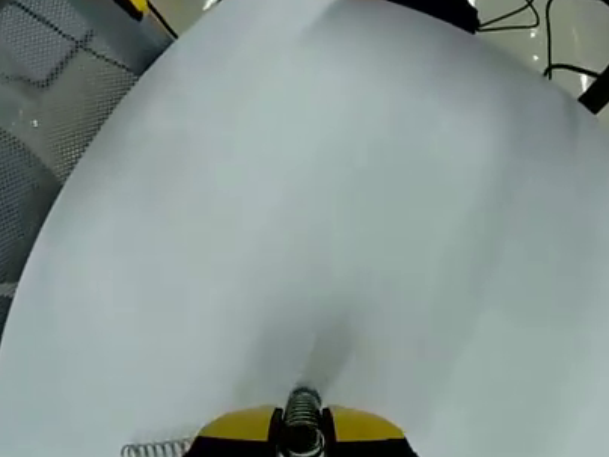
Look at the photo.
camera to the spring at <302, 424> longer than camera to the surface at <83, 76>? no
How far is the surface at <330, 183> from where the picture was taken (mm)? 181 mm
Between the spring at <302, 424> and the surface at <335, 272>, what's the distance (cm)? 8.3 cm
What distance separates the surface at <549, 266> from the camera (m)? 0.162 m
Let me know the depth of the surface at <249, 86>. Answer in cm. 20.8 cm
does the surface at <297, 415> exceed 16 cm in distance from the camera no
